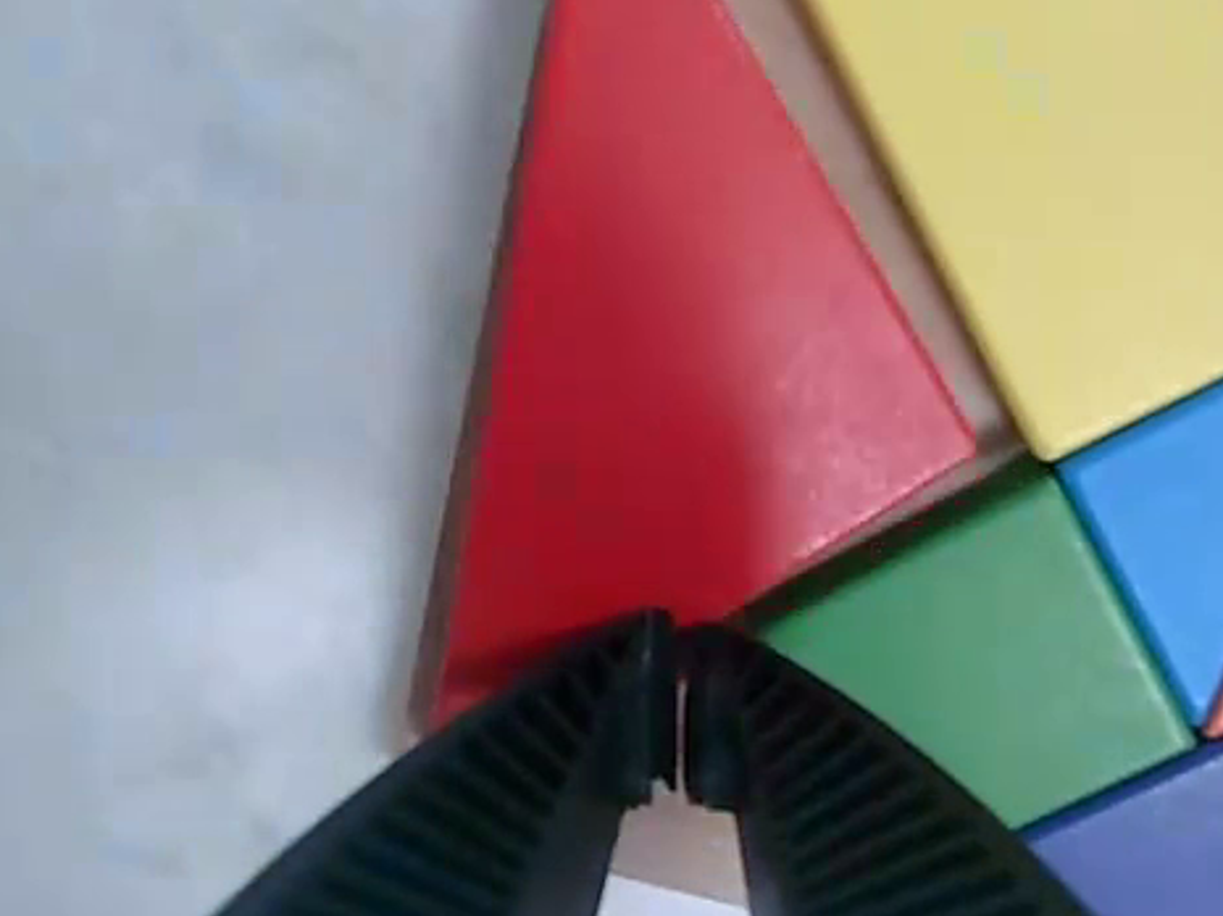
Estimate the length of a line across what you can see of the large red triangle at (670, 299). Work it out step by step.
Actual size ≈ 4.0 cm
Edge pixels: (504, 271), (916, 341)
Apparent size = √((916 - 504)² + (341 - 271)²) = 418 px
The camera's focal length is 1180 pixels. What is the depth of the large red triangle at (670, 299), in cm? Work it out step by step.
Depth = focal length × actual size / apparent size = 1180 × 4.0 / 418 = 11.3 cm
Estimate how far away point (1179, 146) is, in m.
0.105
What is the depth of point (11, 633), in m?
0.132
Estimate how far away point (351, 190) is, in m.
0.114
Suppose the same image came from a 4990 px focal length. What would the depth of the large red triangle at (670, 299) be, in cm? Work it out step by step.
Depth = focal length × actual size / apparent size = 4990 × 4.0 / 418 = 47.8 cm
